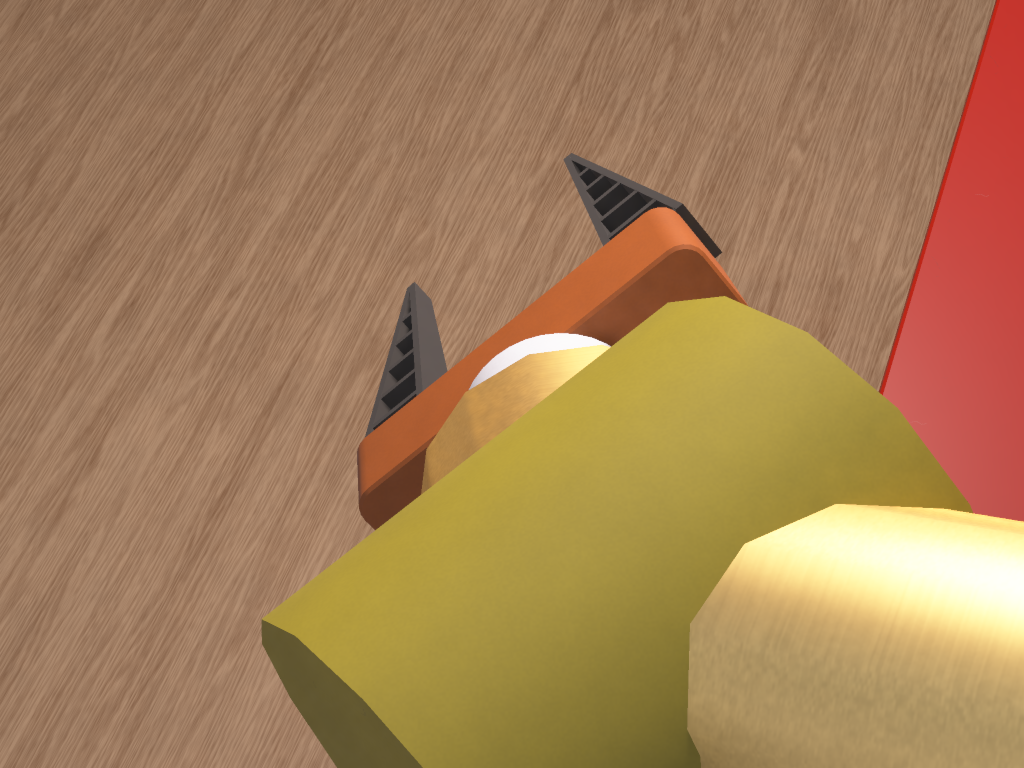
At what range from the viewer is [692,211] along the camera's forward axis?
6.925 ft

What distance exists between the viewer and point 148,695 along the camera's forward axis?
5.738ft

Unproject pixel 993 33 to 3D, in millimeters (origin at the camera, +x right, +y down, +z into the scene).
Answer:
(349, -254, 1105)

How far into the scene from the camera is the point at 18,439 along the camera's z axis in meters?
1.93

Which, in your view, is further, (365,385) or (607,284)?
(365,385)

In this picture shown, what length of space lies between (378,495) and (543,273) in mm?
1642

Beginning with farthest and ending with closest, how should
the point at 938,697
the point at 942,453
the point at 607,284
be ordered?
the point at 942,453
the point at 607,284
the point at 938,697

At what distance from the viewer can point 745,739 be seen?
0.858 feet

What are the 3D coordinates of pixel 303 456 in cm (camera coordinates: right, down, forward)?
(-26.2, 9.1, 191.2)

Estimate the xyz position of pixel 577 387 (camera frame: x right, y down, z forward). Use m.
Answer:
(0.014, 0.001, 0.320)

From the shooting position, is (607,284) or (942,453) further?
(942,453)

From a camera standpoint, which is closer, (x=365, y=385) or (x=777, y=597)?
(x=777, y=597)

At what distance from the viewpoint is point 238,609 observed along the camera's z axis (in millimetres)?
1804

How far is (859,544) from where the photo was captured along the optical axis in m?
0.27

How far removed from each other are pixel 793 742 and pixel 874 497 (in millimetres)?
54

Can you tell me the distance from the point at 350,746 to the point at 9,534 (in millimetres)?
1657

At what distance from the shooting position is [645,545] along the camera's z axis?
277 mm

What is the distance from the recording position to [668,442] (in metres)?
0.29

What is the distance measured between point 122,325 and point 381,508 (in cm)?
166.3

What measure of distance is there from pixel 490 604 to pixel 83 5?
7.362 ft

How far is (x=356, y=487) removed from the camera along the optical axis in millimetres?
1888

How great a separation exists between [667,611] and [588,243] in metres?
1.83

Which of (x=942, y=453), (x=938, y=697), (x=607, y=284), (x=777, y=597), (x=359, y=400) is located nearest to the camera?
(x=938, y=697)
